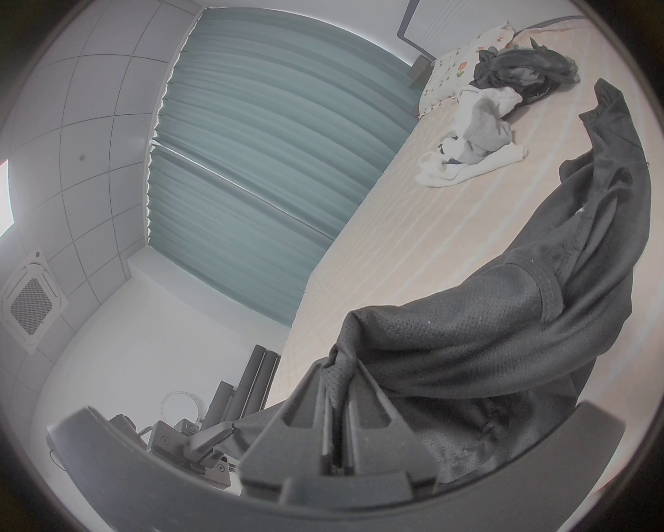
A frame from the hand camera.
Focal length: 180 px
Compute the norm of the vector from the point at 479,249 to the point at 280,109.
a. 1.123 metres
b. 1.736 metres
b
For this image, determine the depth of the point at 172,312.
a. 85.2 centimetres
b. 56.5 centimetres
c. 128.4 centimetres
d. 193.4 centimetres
d
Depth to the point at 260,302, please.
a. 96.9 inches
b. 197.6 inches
a
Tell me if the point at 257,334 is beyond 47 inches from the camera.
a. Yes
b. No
a
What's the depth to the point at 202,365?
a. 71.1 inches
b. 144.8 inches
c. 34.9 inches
a
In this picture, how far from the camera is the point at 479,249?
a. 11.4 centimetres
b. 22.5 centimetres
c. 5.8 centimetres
b
